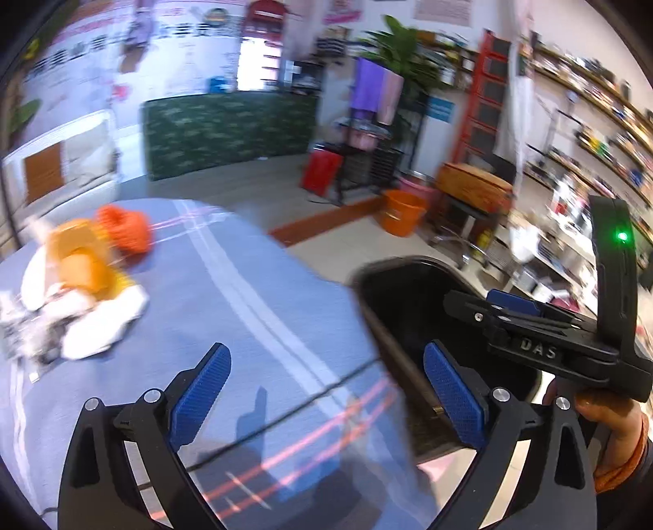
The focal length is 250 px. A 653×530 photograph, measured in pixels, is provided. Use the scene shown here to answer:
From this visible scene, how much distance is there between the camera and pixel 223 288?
0.228 m

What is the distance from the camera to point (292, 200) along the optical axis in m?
1.615

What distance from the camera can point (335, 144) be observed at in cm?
169.5

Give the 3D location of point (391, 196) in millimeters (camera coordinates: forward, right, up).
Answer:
(1739, 468, 568)

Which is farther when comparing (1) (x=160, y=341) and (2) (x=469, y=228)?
(2) (x=469, y=228)

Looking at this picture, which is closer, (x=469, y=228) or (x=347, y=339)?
(x=347, y=339)

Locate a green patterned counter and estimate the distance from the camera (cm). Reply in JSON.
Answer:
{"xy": [229, 131], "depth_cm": 194.5}

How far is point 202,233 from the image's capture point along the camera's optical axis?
30.7 cm

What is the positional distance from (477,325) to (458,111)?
2250 millimetres

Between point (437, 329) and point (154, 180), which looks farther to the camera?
point (154, 180)

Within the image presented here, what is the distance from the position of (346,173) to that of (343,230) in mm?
391

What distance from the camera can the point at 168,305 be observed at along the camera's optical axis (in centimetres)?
20.7

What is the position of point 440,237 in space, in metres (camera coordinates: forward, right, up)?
(1.697, 0.824, 0.269)

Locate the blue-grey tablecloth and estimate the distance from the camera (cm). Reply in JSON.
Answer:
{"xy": [229, 294], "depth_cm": 22.2}

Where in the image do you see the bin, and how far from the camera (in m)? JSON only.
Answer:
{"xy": [392, 302], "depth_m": 0.426}

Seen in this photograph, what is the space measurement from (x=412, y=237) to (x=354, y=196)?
518 mm

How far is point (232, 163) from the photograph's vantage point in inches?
85.03

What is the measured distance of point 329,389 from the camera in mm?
158

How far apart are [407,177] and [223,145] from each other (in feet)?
5.535

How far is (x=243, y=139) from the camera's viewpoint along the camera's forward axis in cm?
209.4
